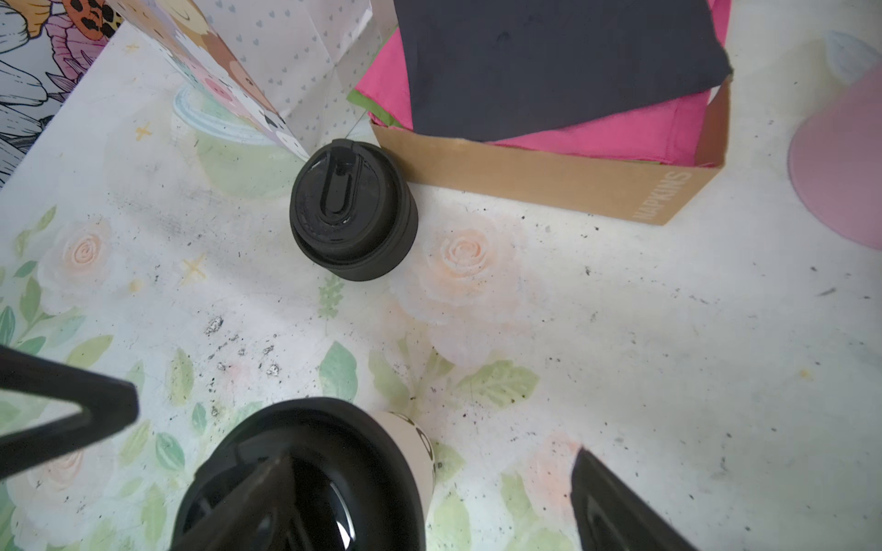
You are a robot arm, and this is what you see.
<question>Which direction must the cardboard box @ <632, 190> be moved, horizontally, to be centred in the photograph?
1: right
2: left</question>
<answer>2: left</answer>
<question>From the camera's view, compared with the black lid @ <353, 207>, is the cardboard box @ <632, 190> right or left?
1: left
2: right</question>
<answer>2: right</answer>
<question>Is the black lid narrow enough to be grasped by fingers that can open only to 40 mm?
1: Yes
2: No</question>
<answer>2: No</answer>
